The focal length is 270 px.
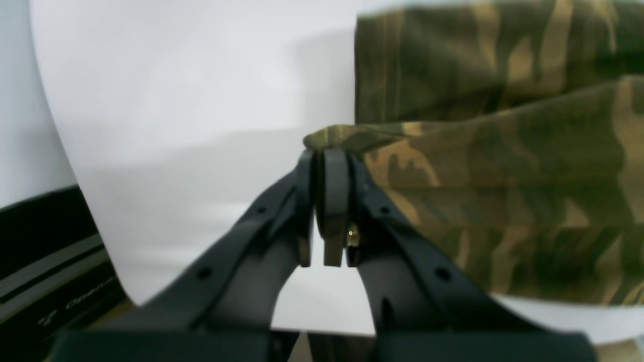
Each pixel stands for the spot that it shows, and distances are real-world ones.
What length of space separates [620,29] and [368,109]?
4.99 inches

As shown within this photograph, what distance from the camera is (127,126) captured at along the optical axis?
0.238 meters

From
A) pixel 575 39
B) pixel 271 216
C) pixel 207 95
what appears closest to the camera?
pixel 271 216

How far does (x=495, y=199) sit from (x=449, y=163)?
3.5cm

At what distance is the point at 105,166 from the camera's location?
252 millimetres

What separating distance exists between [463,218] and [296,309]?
0.519 ft

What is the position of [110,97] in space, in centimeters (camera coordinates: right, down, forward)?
(-18.8, -7.5, 23.5)

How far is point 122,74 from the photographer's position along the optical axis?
227 millimetres

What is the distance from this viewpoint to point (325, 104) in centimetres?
17.6

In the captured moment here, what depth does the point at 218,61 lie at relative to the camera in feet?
0.640

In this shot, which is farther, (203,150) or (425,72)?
(203,150)

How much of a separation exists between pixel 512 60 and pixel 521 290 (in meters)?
0.132

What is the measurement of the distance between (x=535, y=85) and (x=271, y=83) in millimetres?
155

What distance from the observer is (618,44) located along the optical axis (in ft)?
0.428

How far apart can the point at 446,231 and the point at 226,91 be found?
0.176 meters

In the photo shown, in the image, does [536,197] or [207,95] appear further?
[207,95]

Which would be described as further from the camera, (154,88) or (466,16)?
(154,88)

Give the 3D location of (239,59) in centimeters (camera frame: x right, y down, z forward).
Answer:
(-6.1, -8.6, 18.9)

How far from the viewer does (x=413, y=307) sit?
0.206 ft

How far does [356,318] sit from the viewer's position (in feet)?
0.707

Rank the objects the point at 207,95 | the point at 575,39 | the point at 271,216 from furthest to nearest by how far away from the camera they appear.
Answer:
1. the point at 207,95
2. the point at 575,39
3. the point at 271,216

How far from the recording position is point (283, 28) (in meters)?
0.173

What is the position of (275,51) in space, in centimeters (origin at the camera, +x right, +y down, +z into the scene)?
(-3.4, -8.7, 17.8)
